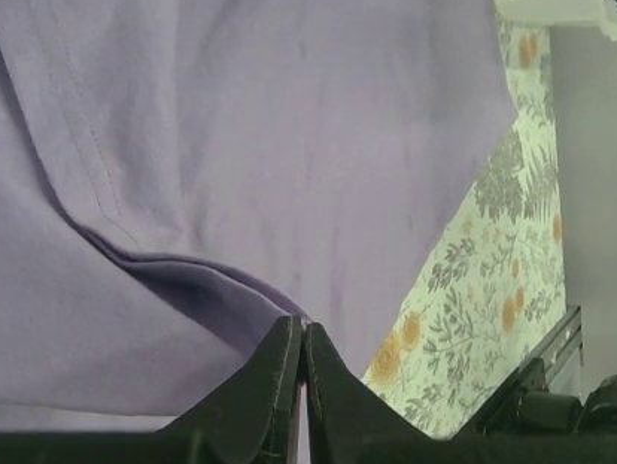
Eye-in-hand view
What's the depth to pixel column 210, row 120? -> About 28.6 cm
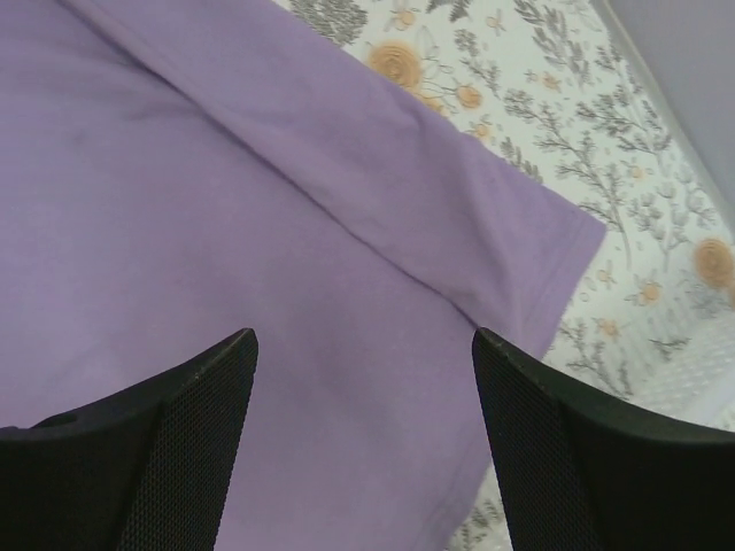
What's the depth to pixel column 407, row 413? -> About 28.9 cm
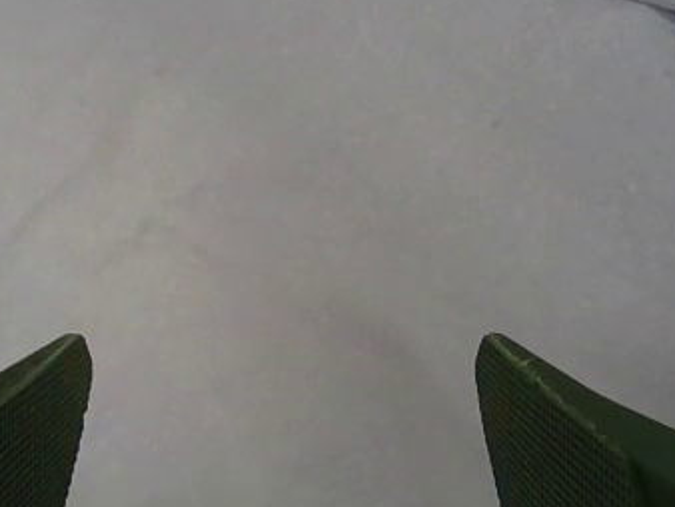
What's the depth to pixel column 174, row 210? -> About 27.3 cm
